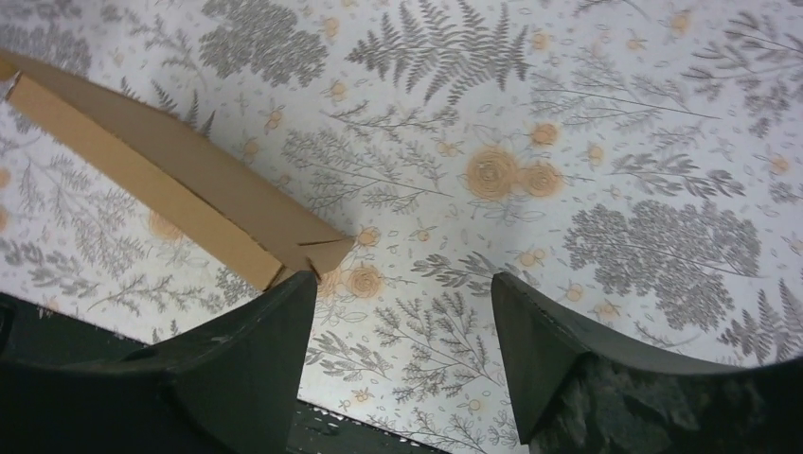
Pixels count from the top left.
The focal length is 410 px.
(1) What's the lateral misalignment of the box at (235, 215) relative to the jaws (mm)? Use signs: + is left.
Solution: 96
(2) Q: lateral offset of the floral cloth at (550, 141) from the end effector's fingertips. In mm, please. Positive means left.
Solution: -123
(3) Would the hand remain short of the box following a 50 mm forward move along its axis? Return a boolean.
Solution: True
(4) If the gripper moves 150 mm in the direction it points, is it still short of the floral cloth at (550, 141), or not? Return a boolean.
Solution: True
